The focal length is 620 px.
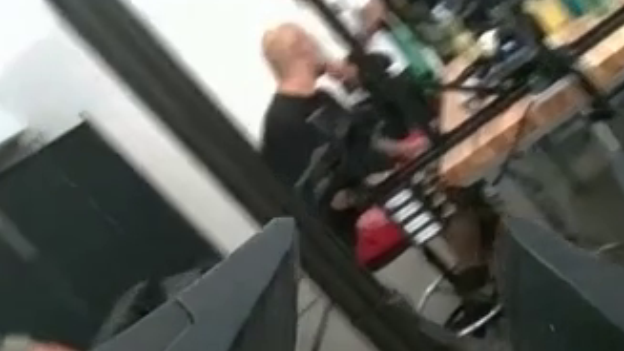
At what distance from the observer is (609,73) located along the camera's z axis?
1.344 metres

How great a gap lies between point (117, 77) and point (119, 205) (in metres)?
2.992

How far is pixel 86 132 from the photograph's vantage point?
351.6 centimetres

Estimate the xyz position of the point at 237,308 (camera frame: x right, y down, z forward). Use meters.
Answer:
(-0.008, 0.015, 0.073)

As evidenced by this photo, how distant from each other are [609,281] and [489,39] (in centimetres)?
194.9

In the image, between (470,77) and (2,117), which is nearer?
(470,77)

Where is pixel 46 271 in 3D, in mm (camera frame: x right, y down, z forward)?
(-1124, 407, 2741)

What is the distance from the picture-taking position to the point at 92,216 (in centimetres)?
313.4

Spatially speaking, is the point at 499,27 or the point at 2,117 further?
the point at 2,117

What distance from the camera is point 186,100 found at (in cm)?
46.3

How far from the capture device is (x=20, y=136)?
4082 millimetres

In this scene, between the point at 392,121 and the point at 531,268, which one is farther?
the point at 392,121

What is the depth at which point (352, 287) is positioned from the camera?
1.631ft

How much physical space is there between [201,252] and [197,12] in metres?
1.462

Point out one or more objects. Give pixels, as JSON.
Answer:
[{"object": "person", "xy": [298, 92]}]

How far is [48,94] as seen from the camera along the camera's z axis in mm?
3775

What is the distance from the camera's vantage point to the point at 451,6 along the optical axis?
2106 mm
